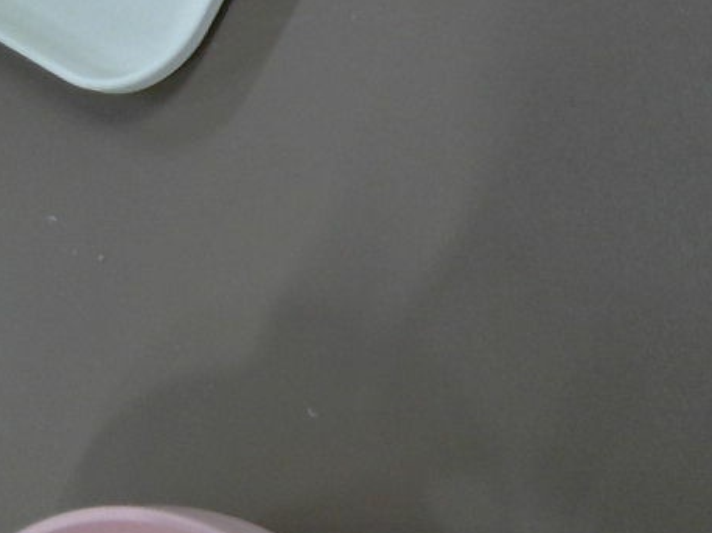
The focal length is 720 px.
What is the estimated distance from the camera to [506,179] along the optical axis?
0.650 ft

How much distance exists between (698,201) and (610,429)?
6.2 cm

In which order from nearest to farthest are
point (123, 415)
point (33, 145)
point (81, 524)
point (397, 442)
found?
point (81, 524), point (397, 442), point (123, 415), point (33, 145)

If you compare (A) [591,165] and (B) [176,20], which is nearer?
(A) [591,165]

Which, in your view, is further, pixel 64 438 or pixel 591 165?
pixel 64 438

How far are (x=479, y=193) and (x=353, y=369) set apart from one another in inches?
2.39

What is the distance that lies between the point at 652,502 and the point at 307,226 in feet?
0.391

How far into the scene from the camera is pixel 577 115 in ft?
0.638

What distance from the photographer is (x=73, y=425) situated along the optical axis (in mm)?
232

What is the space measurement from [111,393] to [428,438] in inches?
4.10

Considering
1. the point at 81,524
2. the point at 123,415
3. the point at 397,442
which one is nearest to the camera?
the point at 81,524

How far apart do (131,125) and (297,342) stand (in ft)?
0.302

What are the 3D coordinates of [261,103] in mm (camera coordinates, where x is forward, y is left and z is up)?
(223, 29, 50)

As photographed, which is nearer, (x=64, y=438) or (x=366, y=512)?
(x=366, y=512)

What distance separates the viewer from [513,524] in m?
0.188

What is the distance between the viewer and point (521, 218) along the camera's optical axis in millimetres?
196

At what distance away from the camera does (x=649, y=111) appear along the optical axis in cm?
18.9

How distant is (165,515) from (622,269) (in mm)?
130

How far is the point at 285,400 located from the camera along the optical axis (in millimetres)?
210

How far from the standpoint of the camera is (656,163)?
0.187 meters

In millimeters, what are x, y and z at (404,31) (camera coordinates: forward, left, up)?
(211, -14, 68)

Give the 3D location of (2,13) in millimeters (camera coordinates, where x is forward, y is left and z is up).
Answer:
(252, 123, 88)

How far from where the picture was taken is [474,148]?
202 millimetres
